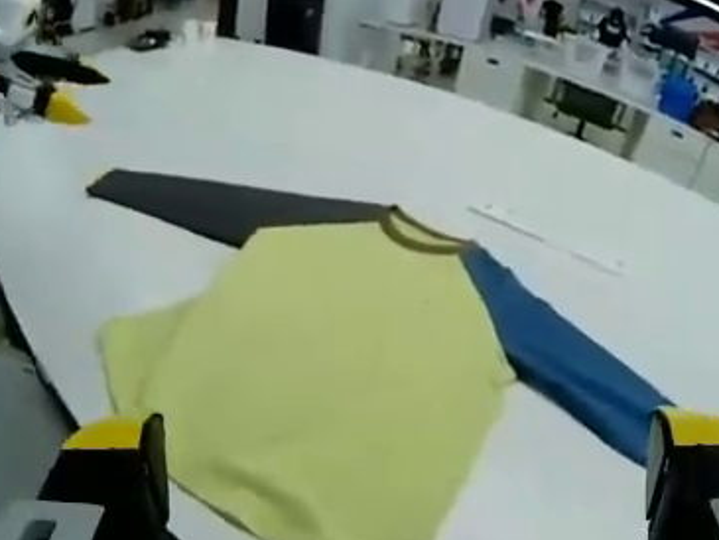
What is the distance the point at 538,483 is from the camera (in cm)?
29.0

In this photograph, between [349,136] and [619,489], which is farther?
[349,136]

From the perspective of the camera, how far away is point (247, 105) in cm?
86.7

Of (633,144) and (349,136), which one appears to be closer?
(349,136)

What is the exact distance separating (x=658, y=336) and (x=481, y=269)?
0.843ft

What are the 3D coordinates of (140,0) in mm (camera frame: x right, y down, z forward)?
(-3584, -4046, 4862)

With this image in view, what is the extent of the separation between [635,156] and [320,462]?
7.853 feet

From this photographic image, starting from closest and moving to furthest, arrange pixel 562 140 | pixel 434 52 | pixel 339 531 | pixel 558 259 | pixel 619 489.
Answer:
pixel 339 531 < pixel 619 489 < pixel 558 259 < pixel 562 140 < pixel 434 52

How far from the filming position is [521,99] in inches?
90.51

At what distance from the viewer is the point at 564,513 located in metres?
0.267

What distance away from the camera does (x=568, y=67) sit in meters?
1.976

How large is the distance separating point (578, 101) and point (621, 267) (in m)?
2.869

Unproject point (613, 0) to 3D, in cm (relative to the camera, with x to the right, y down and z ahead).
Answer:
(383.1, -412.3, 453.3)

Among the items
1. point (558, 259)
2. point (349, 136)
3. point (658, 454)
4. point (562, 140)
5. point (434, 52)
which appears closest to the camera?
point (658, 454)

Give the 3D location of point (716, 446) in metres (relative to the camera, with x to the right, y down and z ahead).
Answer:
(0.083, 0.046, 0.066)

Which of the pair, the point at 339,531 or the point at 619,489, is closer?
the point at 339,531

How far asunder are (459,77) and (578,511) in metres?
2.485

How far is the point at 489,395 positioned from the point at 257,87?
926 mm

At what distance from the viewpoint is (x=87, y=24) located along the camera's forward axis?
4.561 metres

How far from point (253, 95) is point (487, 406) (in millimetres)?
871

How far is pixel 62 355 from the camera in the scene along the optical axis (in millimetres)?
330

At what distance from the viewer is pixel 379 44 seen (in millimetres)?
3064

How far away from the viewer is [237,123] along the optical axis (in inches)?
30.78
